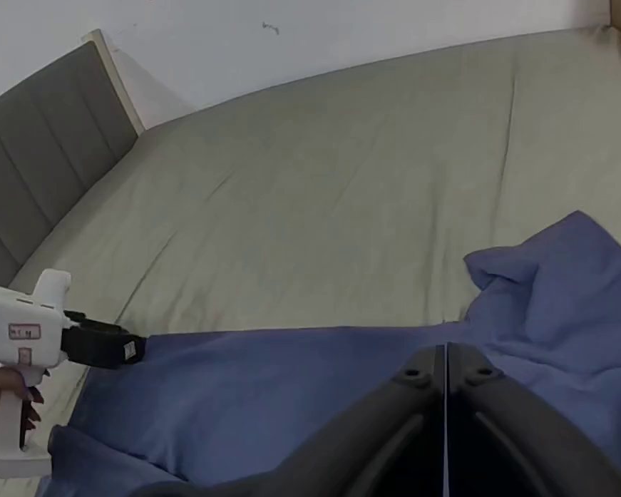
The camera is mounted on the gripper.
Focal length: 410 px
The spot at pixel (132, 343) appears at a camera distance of 453 mm.
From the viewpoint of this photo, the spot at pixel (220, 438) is 333 mm away.
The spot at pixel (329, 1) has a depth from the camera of 922 mm.
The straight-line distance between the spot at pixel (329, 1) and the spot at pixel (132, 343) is 908 mm.
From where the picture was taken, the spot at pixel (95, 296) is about 616 mm away.
